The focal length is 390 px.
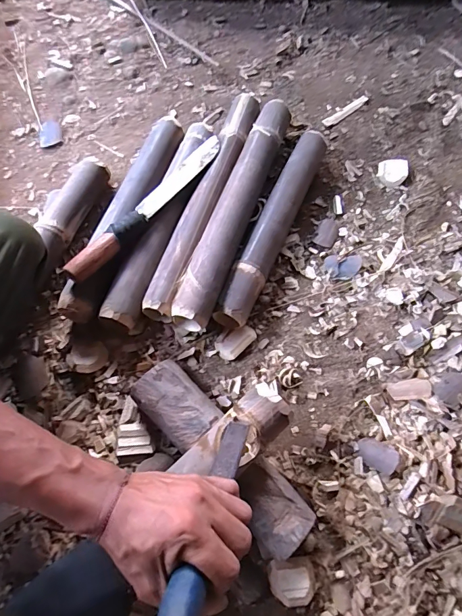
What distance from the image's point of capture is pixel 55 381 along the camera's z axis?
0.555 m

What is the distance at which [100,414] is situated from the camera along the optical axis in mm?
544

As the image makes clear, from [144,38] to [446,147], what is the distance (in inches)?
26.03

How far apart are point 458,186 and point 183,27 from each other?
0.674m

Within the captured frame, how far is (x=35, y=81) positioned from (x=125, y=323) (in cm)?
57.7

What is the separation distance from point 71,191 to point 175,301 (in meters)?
0.285

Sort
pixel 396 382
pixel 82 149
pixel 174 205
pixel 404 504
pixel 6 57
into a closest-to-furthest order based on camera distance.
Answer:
pixel 404 504, pixel 396 382, pixel 174 205, pixel 82 149, pixel 6 57

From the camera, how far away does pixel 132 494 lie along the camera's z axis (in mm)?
299

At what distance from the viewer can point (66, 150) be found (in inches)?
28.75

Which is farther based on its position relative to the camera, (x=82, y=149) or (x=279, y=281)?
(x=82, y=149)

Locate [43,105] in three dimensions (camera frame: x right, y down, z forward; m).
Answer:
(-0.371, -0.401, 0.776)

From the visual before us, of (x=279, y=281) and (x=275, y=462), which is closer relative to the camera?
(x=275, y=462)

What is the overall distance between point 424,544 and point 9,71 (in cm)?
110.0

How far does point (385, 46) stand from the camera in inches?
33.29

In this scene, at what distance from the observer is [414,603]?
453 mm

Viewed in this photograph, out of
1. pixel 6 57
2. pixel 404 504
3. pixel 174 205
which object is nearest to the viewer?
pixel 404 504

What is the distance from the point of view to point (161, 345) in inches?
22.74

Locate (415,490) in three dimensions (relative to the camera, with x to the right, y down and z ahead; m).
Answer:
(0.227, 0.224, 0.484)

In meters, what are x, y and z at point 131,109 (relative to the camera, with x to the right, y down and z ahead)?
(-0.195, -0.388, 0.767)

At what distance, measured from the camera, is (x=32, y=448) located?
29.0 centimetres

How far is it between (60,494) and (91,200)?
50.1cm

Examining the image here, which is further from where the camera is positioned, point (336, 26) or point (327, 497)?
point (336, 26)

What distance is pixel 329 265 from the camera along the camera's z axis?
0.638m
